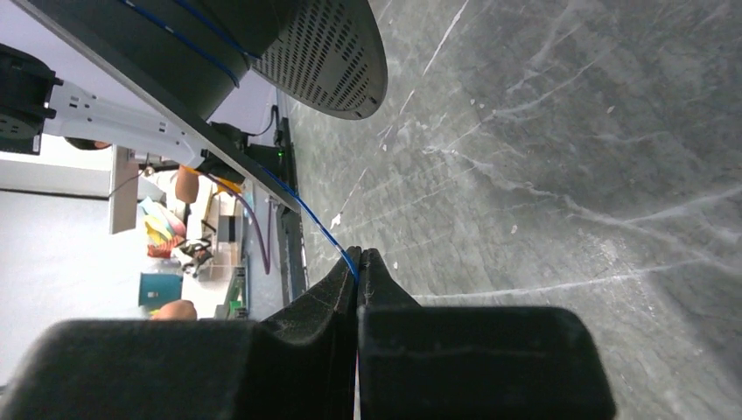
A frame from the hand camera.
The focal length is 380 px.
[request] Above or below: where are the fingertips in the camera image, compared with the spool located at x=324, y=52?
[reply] below
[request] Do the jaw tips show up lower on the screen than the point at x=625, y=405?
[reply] no
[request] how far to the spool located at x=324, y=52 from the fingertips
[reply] around 9.1 cm
